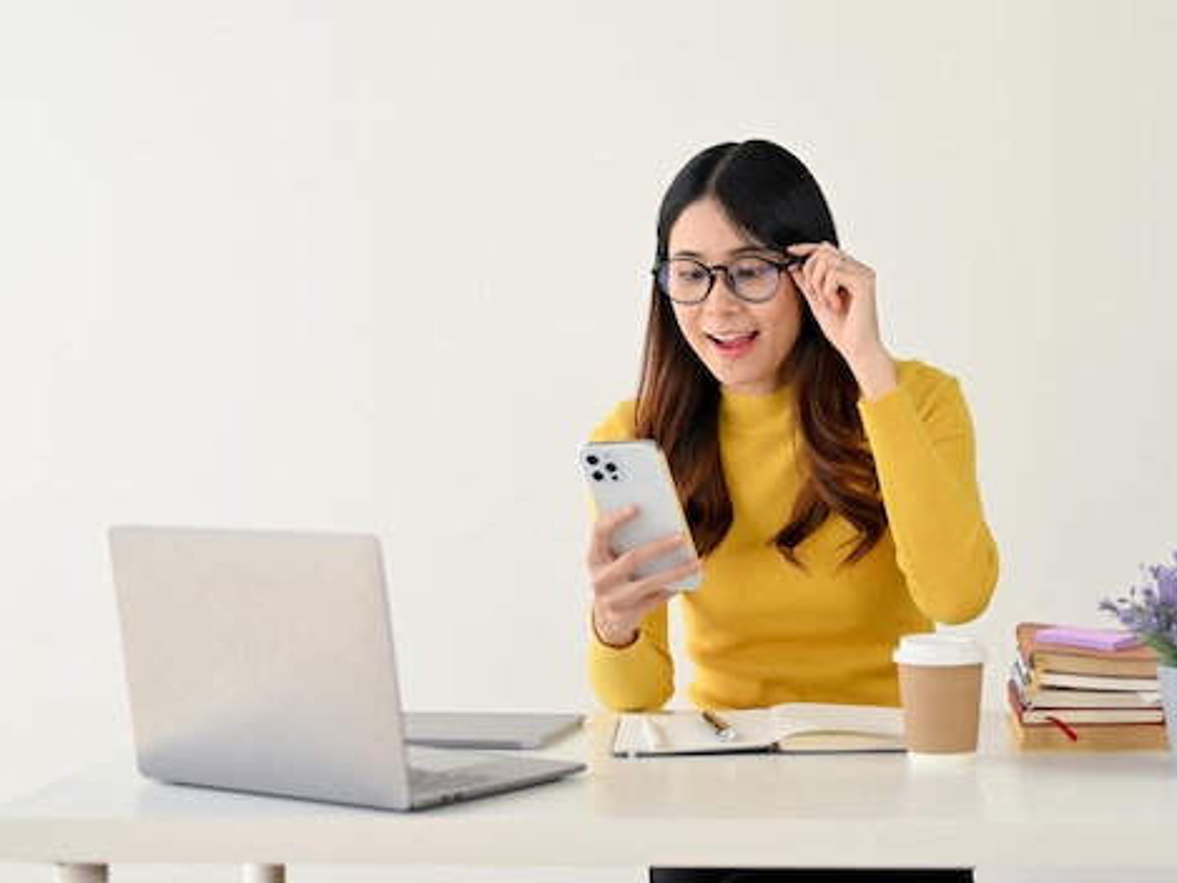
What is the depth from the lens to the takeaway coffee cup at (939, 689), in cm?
188.6
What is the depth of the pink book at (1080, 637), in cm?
203.1
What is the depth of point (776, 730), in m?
2.014
